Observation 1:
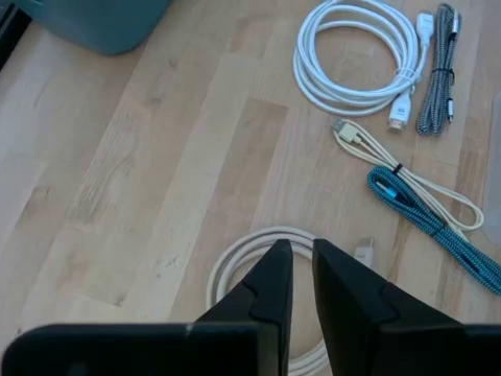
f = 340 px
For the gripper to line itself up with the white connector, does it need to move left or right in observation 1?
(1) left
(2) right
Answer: (2)
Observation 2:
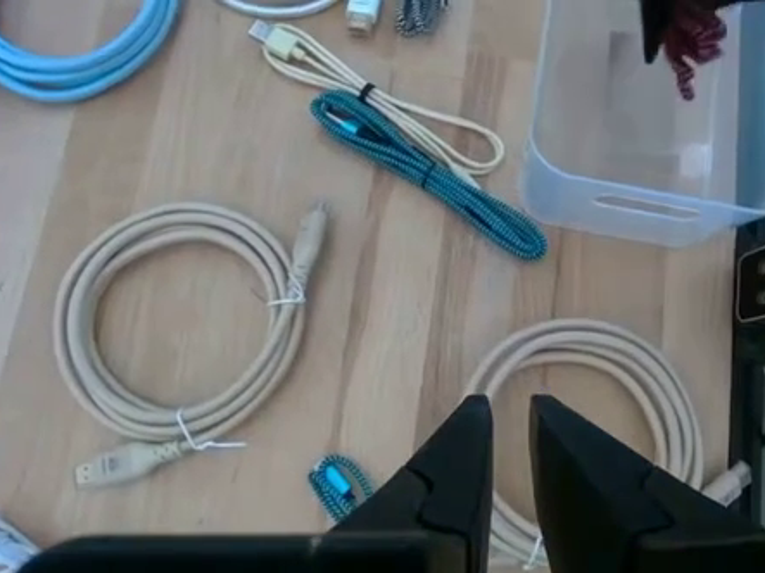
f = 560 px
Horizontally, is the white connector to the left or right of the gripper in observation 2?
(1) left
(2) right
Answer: (1)
